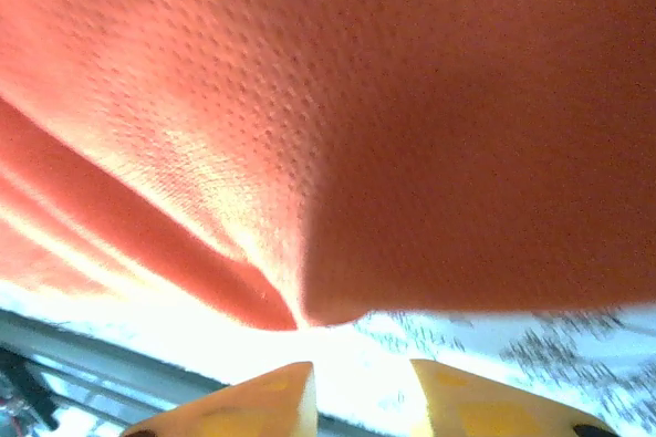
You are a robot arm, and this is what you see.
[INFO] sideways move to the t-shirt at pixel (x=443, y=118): Right: 1.3 centimetres.
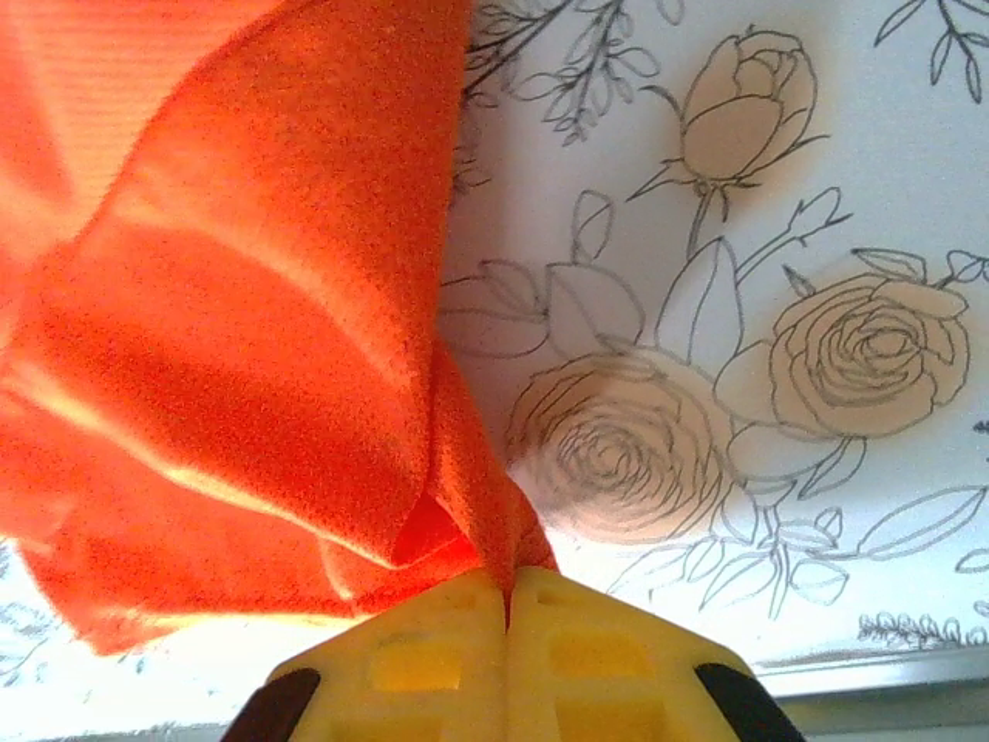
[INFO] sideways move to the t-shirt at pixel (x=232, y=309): Left: 4.7 centimetres.
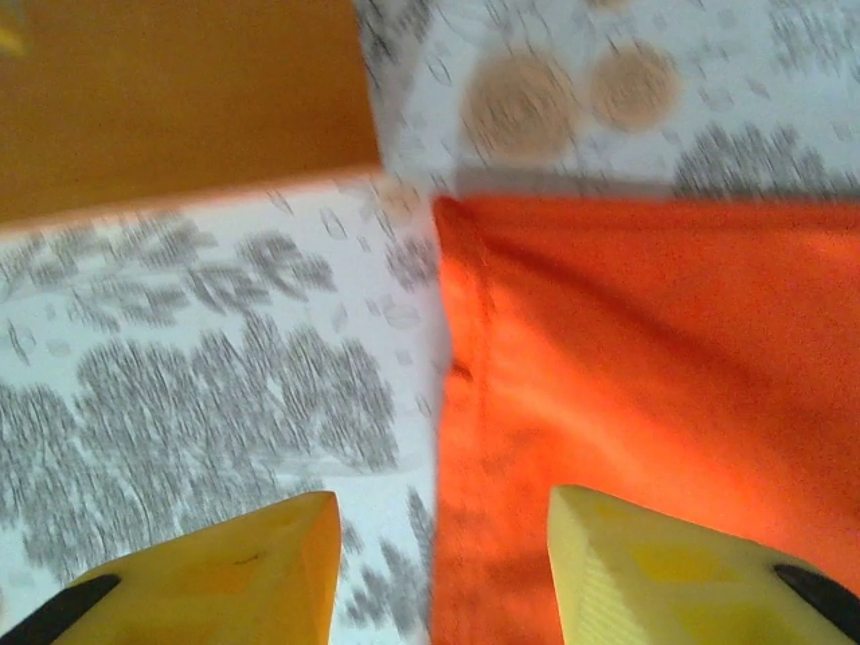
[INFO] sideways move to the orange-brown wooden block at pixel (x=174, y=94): Left: 7.9 centimetres.
